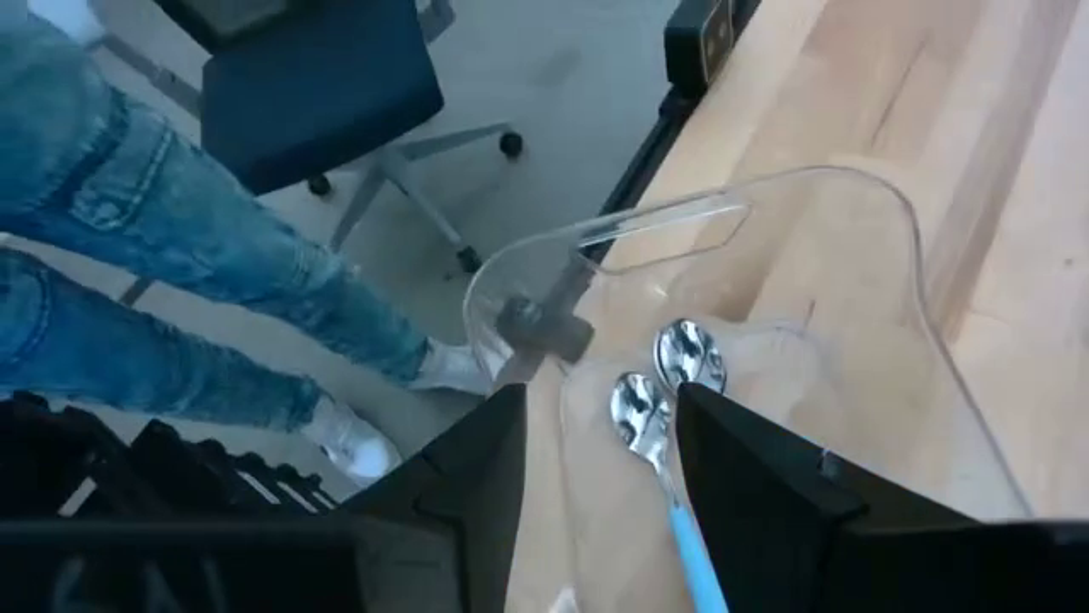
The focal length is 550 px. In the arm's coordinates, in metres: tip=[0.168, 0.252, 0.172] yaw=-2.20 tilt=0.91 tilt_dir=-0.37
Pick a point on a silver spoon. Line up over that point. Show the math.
Silver spoon: pixel (686, 349)
Going straight down, the gripper lands at: (688, 527)
Error right in the image ≈ 0.011 m
Error up in the image ≈ 0.081 m
Image right, in the arm's axes = (cos(yaw), sin(yaw)) = (cos(-2.20), sin(-2.20)) = (-0.589, -0.808)
Image up, in the arm's axes = (-sin(yaw), cos(yaw)) = (0.808, -0.589)
Move = error right × image right + error up × image up = 0.011 × (-0.589, -0.808) + 0.081 × (0.808, -0.589) = (0.059, -0.057) m
Goal = tip + move = (0.168, 0.252) + (0.059, -0.057) = (0.227, 0.195) m
Length of the move = √(0.059² + (-0.057)²) = 0.082 m
Lined up before moving (within 0.02 m)? 0.082 ≥ 0.02, so no
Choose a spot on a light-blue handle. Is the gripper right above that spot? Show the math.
Light-blue handle: pixel (693, 567)
Going straight down, the gripper lands at: (688, 527)
Error right in the image ≈ 0.001 m
Error up in the image ≈ -0.018 m
Image right, in the arm's axes = (cos(yaw), sin(yaw)) = (cos(-2.20), sin(-2.20)) = (-0.589, -0.808)
Image up, in the arm's axes = (-sin(yaw), cos(yaw)) = (0.808, -0.589)
Move = error right × image right + error up × image up = 0.001 × (-0.589, -0.808) + (-0.018) × (0.808, -0.589) = (-0.015, 0.010) m
Goal = tip + move = (0.168, 0.252) + (-0.015, 0.010) = (0.153, 0.262) m
Length of the move = √((-0.015)² + 0.010²) = 0.018 m
Lined up (within 0.02 m)? 0.018 < 0.02, so yes
